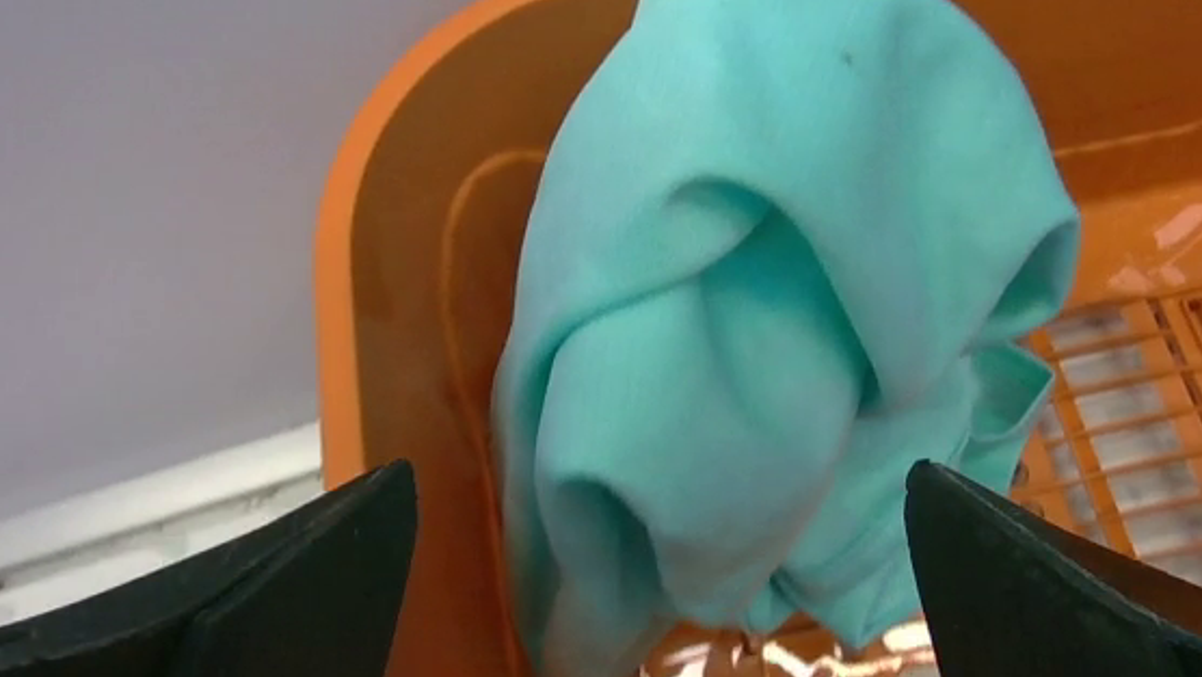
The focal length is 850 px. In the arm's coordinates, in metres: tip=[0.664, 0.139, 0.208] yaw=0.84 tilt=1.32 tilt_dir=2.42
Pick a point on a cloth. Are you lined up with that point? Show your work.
Cloth: at (800, 295)
Going straight down, the gripper lands at: (661, 513)
Offset right in the image ≈ 0.029 m
Offset up in the image ≈ 0.044 m
Image right, in the arm's axes = (cos(yaw), sin(yaw)) = (cos(0.84), sin(0.84)) = (0.667, 0.745)
Image up, in the arm's axes = (-sin(yaw), cos(yaw)) = (-0.745, 0.667)
Move = offset right × image right + offset up × image up = 0.029 × (0.667, 0.745) + 0.044 × (-0.745, 0.667) = (-0.013, 0.051) m
Goal = tip + move = (0.664, 0.139) + (-0.013, 0.051) = (0.651, 0.190) m
Length of the move = √((-0.013)² + 0.051²) = 0.053 m
Lined up (within 0.02 m)? 0.053 ≥ 0.02, so no
